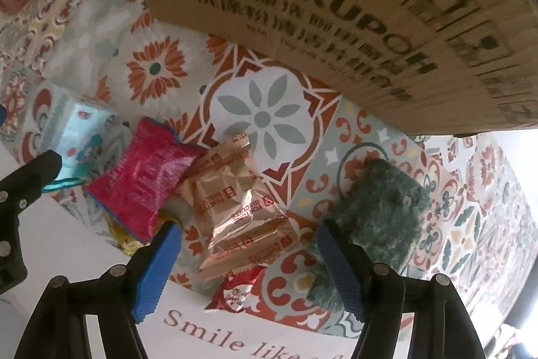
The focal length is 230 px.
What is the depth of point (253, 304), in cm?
17.2
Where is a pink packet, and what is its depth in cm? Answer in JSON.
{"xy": [132, 190], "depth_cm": 13.1}
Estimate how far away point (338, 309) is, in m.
0.155
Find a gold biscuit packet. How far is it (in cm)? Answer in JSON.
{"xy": [247, 229], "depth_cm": 13.3}
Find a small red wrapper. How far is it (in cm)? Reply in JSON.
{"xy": [230, 295], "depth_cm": 15.1}
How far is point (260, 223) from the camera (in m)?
0.135
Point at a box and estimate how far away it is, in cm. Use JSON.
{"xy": [408, 7], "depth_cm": 5.0}
